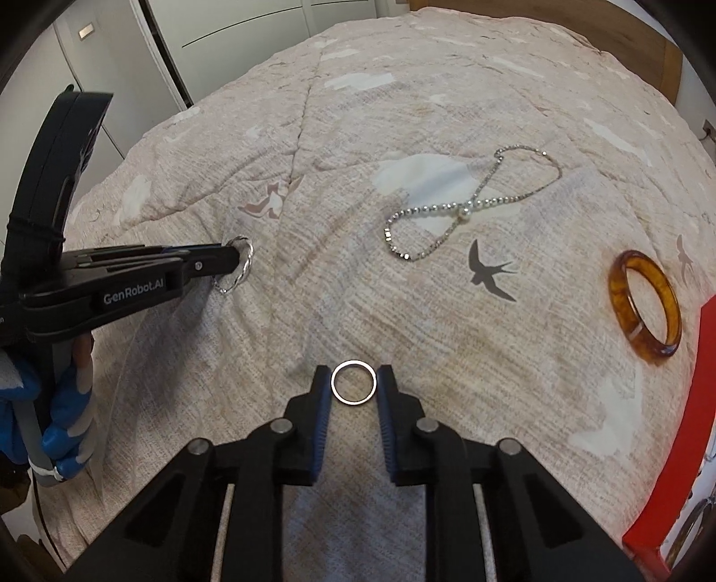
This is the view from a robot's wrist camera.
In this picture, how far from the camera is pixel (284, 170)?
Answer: It's 19.3 cm away.
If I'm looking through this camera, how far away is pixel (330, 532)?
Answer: Approximately 8.9 cm.
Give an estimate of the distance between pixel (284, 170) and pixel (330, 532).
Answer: 23.4 cm or so.
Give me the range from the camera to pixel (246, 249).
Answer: Pixel (246, 249) sits about 16.3 cm away.
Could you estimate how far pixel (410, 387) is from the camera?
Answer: About 11.0 cm.
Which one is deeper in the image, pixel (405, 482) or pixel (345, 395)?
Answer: The more distant is pixel (345, 395).
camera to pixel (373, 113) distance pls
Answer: It's 22.0 cm away.
